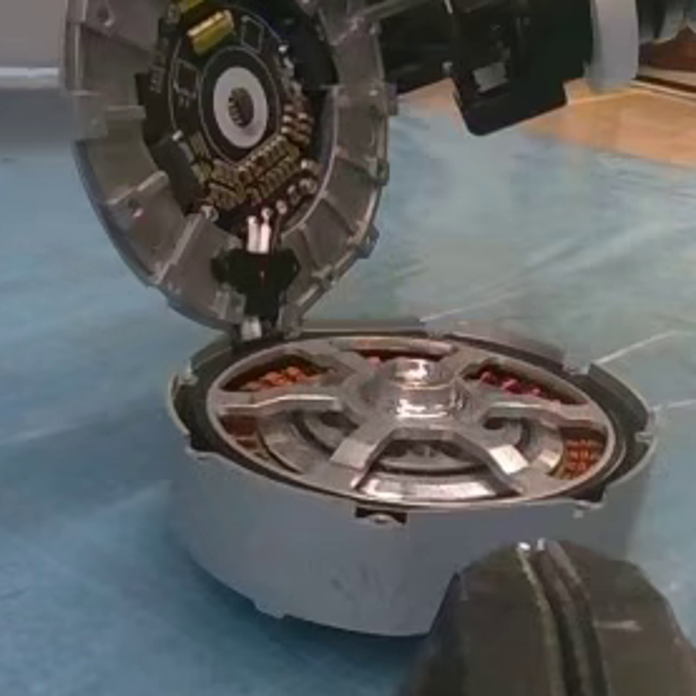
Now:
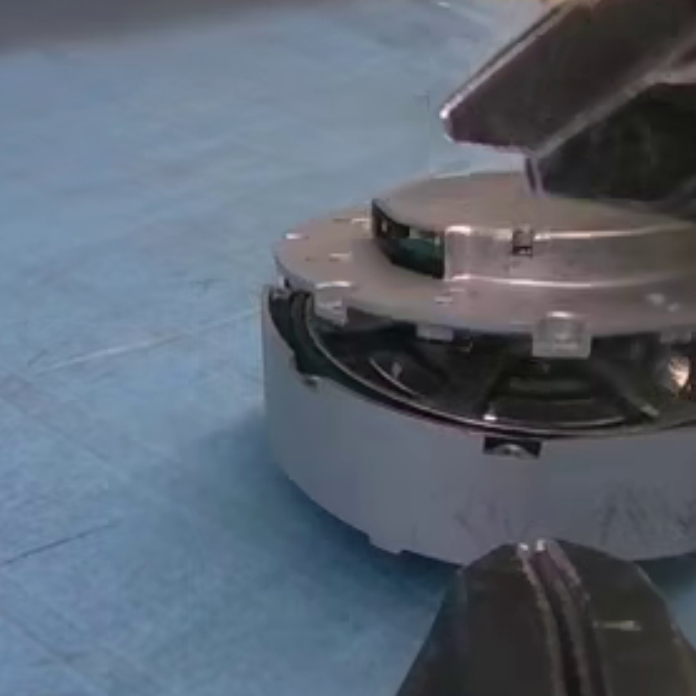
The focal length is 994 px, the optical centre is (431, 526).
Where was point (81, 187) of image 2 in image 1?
[18, 282]
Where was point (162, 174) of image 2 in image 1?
[97, 272]
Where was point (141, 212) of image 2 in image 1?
[74, 307]
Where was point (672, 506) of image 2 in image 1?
hidden
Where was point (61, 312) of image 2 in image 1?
out of view
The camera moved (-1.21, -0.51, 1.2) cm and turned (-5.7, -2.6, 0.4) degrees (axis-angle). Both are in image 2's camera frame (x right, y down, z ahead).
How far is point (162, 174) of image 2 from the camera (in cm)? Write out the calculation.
Match in image 1: (97, 272)
Lens distortion: small
With the camera's turn undone = (97, 272) rotated by (5.7, 2.6, -0.4) degrees = (135, 170)
Shift in x = 135 - 162 = -27 px
Pixels from centre = 135 - 431 = -296 px
Depth = (focal length * move right - pixels from centre * move ahead) / shift = (994 * (-1.21) - (-296) * 1.2) / (-27) = (-1202.74 - (-355.2)) / (-27) = -847.54 / (-27) = 31.4 cm
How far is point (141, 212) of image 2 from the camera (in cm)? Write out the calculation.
Match in image 1: (74, 307)
Lens distortion: small
With the camera's turn undone = (74, 307) rotated by (5.7, 2.6, -0.4) degrees = (113, 207)
Shift in x = 113 - 141 = -28 px
Pixels from centre = 113 - 431 = -318 px
Depth = (focal length * move right - pixels from centre * move ahead) / shift = (994 * (-1.21) - (-318) * 1.2) / (-28) = (-1202.74 - (-381.6)) / (-28) = -821.14 / (-28) = 29.3 cm
